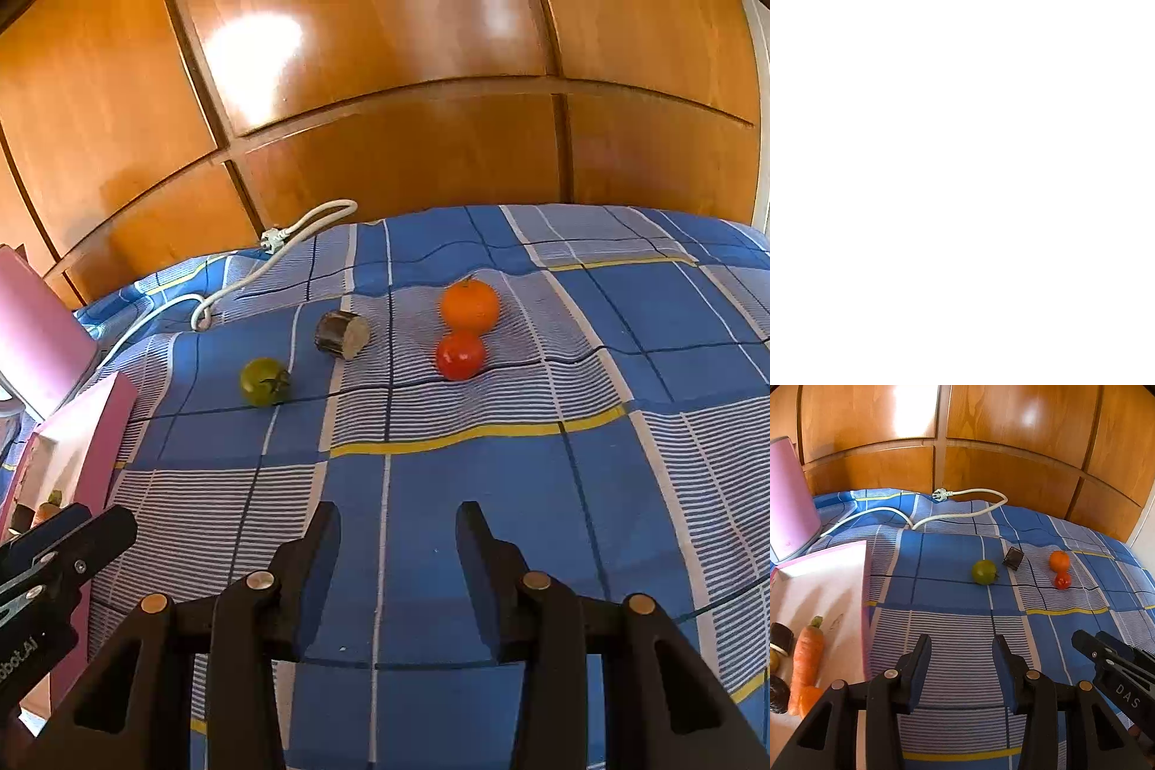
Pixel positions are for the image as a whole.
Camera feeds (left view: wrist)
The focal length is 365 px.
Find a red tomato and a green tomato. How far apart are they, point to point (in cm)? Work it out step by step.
Red tomato: at (460, 355), depth ≈ 20.0 cm
Green tomato: at (264, 381), depth ≈ 21.9 cm
Offset across the image ≈ 12.0 cm
Depth offset = 21.9 - 20.0 = 1.9 cm
Total distance = √(offset across the image² + depth offset²) = √(12.0² + 1.9²) = 12.1 cm
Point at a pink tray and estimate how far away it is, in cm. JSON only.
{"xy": [103, 426], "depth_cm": 22.1}
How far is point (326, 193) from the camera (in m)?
0.371
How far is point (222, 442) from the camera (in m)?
0.221
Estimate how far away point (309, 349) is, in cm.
26.0
